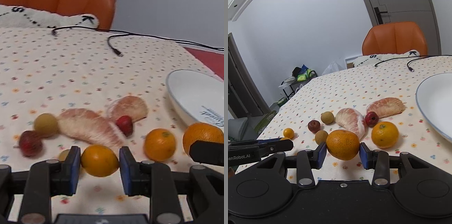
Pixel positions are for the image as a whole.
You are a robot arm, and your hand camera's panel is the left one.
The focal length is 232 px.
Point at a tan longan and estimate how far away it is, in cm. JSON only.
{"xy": [46, 125], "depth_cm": 24.2}
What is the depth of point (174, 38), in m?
1.326
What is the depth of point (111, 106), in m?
0.298
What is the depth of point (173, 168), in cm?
25.6
